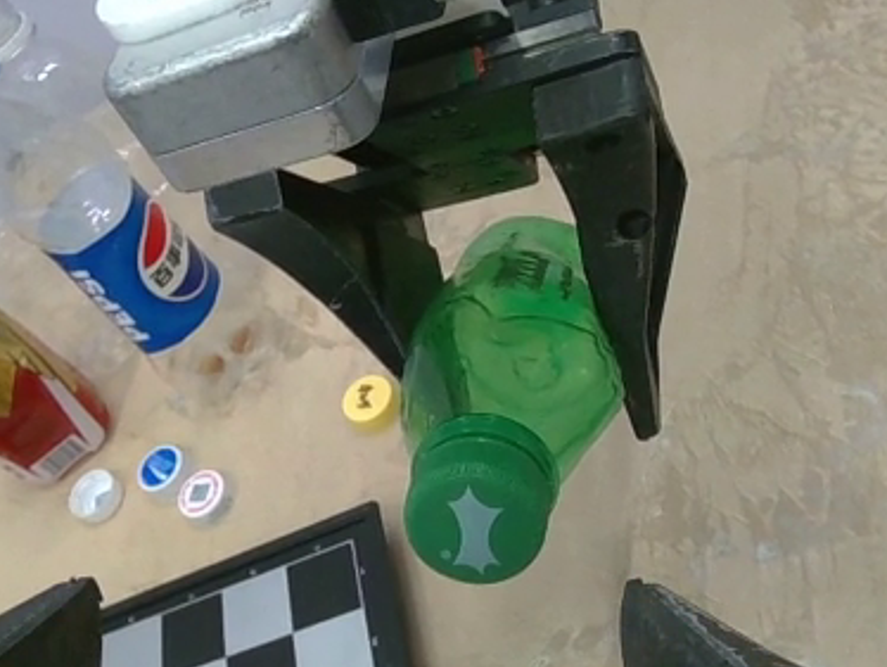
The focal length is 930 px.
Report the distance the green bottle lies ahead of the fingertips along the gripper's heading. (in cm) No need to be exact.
7cm
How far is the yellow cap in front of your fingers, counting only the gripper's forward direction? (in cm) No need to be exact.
26cm
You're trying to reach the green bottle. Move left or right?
Right
